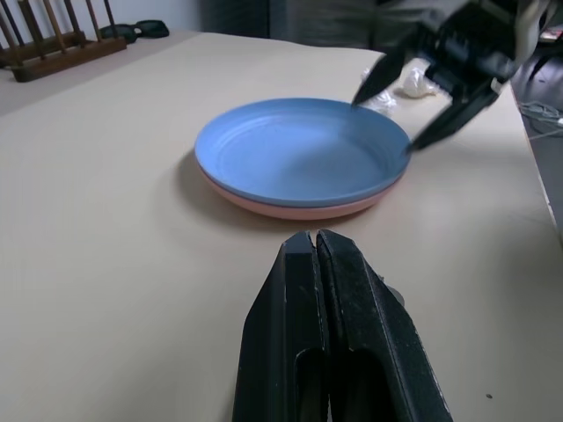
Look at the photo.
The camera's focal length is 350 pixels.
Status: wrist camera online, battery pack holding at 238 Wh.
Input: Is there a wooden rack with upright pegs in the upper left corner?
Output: Yes, there is.
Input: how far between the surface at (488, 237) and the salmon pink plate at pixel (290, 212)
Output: 15.0 centimeters.
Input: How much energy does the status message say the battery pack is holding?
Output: The battery pack is holding at 238 Wh.
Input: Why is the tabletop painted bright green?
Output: The tabletop isn't green; it is a pale cream or off-white colour.
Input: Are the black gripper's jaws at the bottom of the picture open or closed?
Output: Closed together.
